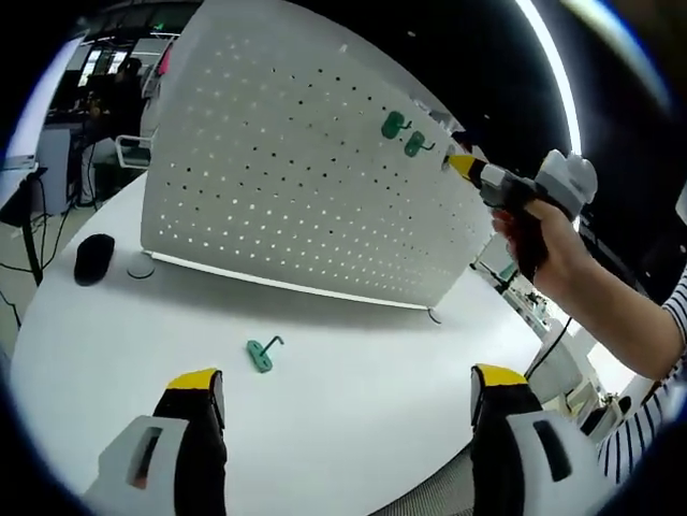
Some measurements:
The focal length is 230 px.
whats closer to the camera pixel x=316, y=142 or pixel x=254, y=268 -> pixel x=316, y=142
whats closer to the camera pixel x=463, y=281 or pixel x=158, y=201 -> pixel x=158, y=201
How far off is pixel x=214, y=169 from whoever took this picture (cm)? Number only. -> 23.8
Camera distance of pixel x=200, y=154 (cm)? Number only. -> 21.8
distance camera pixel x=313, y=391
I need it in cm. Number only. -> 25.2
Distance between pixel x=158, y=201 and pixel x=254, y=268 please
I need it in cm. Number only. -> 19.1
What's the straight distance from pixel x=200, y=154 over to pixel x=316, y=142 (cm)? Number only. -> 15.3
